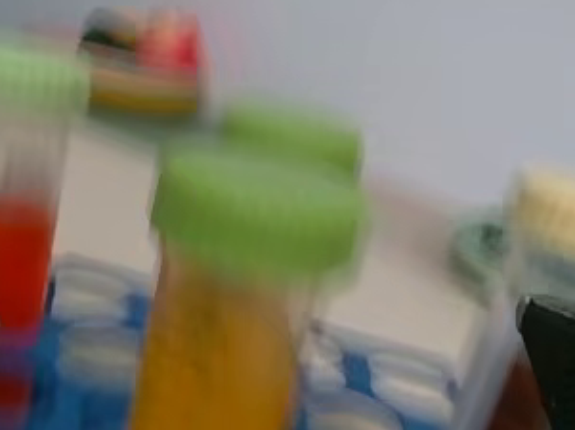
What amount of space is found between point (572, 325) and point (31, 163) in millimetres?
136

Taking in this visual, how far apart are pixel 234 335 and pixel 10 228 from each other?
0.093 meters

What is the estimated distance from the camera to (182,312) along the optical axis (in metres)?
0.116

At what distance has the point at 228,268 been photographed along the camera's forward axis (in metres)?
0.110

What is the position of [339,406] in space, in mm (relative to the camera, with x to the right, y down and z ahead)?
(15, 57, 225)

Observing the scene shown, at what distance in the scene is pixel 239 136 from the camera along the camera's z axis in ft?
0.555

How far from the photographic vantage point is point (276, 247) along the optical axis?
11.0cm

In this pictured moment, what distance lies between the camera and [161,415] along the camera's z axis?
0.396 ft

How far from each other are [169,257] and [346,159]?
3.13 inches

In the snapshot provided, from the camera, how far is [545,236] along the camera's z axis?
0.573ft

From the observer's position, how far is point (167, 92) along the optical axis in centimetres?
77.2

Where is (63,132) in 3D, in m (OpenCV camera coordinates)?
(-0.057, -0.021, 0.191)

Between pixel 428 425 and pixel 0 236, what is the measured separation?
0.132 meters

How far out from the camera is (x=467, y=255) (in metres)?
0.486

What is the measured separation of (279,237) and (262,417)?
0.033 m

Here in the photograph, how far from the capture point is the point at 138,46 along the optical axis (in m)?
0.771

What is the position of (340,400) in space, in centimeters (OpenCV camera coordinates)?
(1.6, 5.6, 23.0)

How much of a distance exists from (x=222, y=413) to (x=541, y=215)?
0.091 metres
